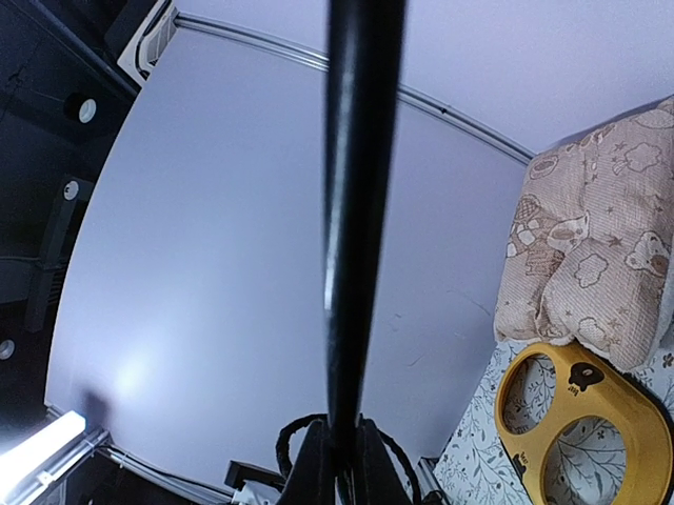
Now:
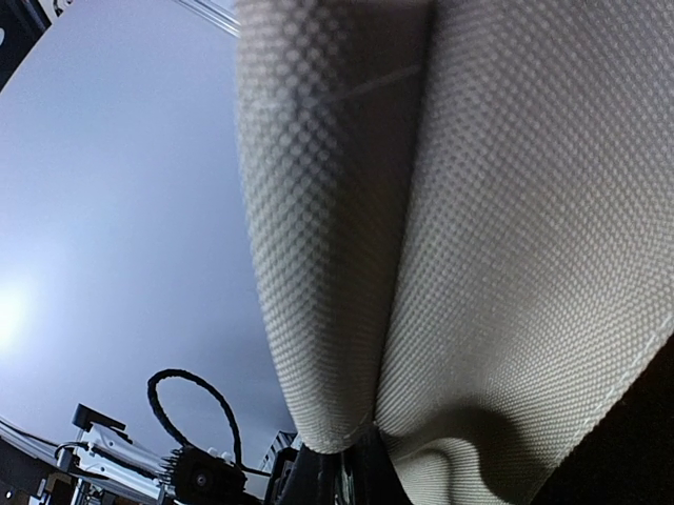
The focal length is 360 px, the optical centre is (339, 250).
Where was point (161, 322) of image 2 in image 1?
[299, 363]
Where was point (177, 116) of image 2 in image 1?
[287, 161]
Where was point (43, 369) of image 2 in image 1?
[183, 416]
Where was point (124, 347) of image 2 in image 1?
[264, 390]
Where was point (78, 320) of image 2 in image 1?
[215, 368]
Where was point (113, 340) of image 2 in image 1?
[252, 384]
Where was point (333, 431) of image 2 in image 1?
moved
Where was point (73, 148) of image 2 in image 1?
[188, 208]
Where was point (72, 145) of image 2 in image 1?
[186, 205]
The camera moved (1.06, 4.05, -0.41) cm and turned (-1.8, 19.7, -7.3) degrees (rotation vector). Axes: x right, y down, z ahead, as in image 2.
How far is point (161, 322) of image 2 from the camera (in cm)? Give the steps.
Same point in image 1: (299, 363)
Lens distortion: too large to triangulate
Depth ≈ 64.7 cm
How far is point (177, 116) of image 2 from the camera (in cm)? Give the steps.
Same point in image 1: (287, 161)
Lens distortion: too large to triangulate
Depth ≈ 63.5 cm
